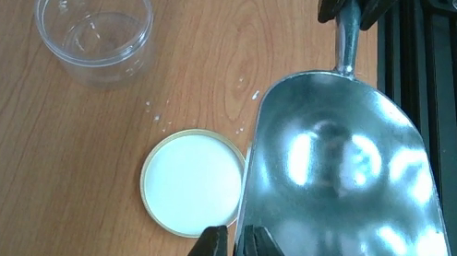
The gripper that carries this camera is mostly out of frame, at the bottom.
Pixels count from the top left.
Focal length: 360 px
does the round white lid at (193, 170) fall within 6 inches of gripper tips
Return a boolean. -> False
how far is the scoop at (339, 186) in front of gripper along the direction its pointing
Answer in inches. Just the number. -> 1.9
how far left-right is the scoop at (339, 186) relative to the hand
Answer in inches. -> right: 1.6
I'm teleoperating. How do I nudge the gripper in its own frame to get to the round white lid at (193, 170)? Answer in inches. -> left: 1.4, down: 3.5 and forward: 7.0
